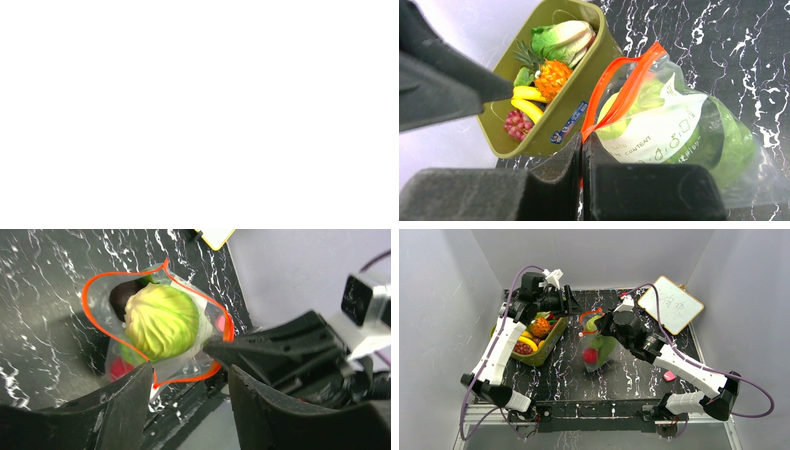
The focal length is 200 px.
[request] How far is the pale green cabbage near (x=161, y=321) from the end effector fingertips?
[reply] 3.4 in
